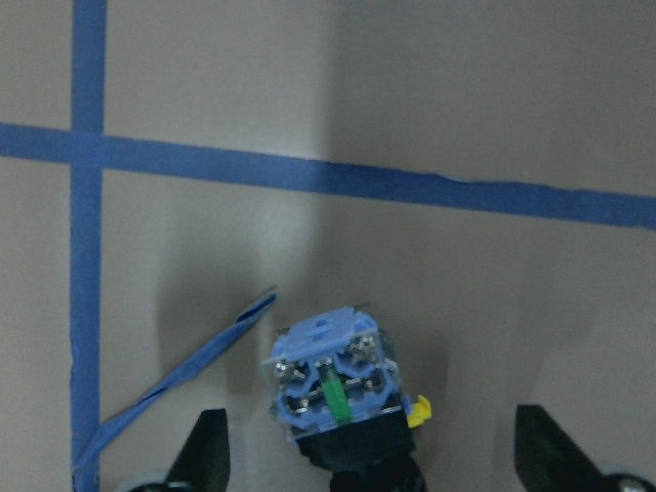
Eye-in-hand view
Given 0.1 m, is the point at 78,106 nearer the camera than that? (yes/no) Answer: no
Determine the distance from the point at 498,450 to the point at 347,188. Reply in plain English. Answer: My estimate is 0.103 m.
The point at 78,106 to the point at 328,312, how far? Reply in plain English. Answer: Somewhere around 0.098 m.
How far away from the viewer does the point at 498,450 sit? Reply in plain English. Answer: 0.162 m or so.
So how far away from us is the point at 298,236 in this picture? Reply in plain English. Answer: Close to 0.148 m.
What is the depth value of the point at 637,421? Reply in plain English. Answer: About 0.159 m from the camera.
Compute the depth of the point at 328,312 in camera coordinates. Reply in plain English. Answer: Depth: 0.152 m.
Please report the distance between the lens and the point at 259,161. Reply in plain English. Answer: Close to 0.144 m.
